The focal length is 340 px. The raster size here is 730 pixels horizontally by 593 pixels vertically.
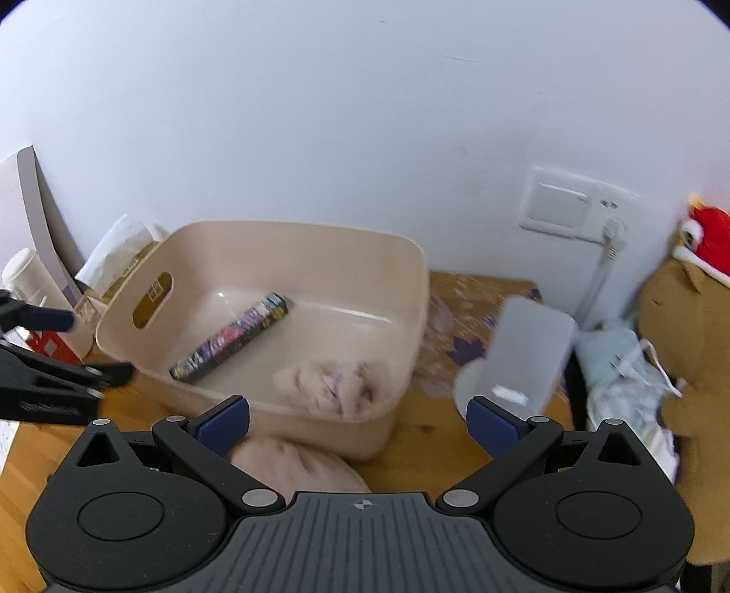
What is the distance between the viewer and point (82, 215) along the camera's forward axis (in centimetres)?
48.9

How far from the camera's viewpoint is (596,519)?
4.4cm

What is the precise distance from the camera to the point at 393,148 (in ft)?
1.174

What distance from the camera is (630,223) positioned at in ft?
1.137

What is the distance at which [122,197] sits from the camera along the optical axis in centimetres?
45.3

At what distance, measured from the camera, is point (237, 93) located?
12.72 inches

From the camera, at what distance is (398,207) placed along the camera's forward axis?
1.370ft

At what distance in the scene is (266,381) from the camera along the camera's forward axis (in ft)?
1.208

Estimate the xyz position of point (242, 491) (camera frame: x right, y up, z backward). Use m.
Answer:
(-0.023, -0.033, -0.061)

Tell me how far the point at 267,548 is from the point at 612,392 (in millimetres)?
385

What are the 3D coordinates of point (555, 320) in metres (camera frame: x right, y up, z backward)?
(0.161, 0.004, -0.247)

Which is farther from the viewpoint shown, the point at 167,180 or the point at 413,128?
the point at 167,180

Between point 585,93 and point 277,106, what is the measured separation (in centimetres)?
34.7

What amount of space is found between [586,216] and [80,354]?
27.49 inches

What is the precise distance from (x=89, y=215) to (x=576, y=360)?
0.858 meters

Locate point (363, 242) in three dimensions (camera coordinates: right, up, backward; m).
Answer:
(0.009, 0.085, -0.353)

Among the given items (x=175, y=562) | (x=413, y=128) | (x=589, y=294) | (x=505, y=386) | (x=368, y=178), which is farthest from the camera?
(x=589, y=294)

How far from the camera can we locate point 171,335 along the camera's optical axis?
1.272 ft

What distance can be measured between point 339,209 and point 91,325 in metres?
0.429

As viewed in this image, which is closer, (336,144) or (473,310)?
(336,144)

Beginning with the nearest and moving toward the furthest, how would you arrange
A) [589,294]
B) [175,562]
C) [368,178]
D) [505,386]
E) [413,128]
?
[175,562] < [505,386] < [413,128] < [368,178] < [589,294]

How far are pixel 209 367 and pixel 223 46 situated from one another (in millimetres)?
373

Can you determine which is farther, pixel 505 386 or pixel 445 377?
pixel 445 377
